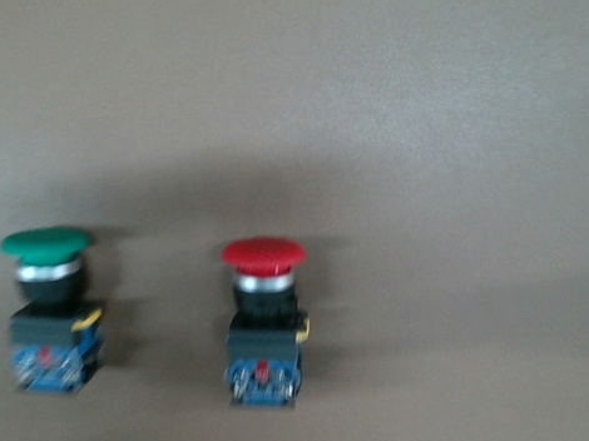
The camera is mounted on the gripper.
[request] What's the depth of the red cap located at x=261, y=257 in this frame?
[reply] 22.5 centimetres.
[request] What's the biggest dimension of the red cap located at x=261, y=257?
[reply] 3.9 centimetres.
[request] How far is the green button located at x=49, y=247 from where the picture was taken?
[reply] 22.8 centimetres.
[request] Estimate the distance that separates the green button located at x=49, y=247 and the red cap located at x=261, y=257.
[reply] 10.0 centimetres.
